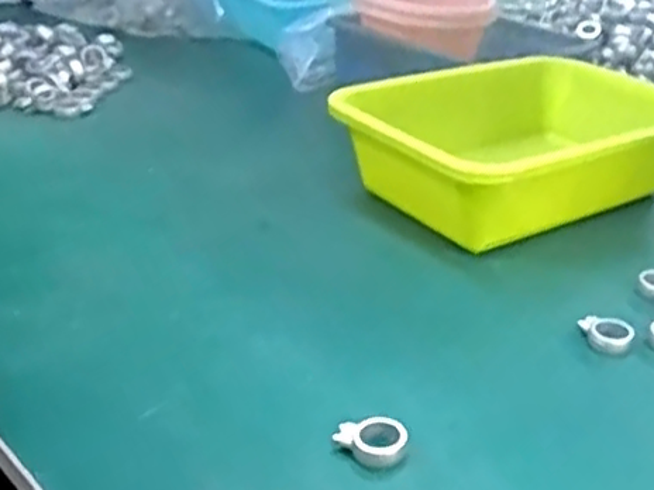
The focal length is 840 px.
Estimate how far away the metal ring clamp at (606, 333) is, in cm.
50.0
